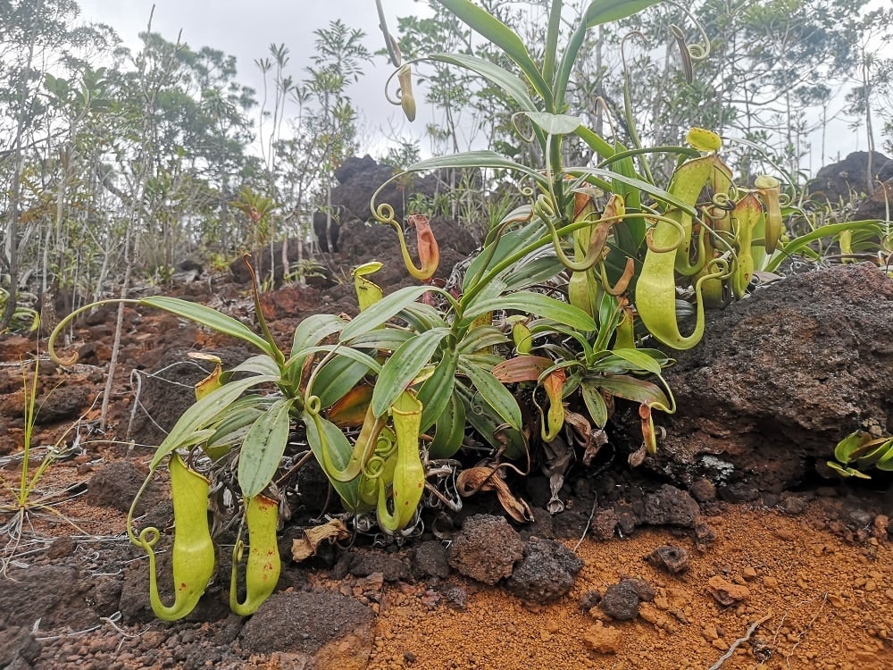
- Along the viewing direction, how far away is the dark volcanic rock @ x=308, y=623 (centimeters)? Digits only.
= 50.5
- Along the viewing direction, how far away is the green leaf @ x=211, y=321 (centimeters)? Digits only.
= 58.9
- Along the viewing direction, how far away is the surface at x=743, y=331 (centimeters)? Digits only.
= 66.9
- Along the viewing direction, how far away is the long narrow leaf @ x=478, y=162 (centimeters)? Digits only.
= 67.7
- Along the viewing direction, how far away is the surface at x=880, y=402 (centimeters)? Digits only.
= 63.3
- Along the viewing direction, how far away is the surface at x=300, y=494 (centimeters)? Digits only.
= 67.1
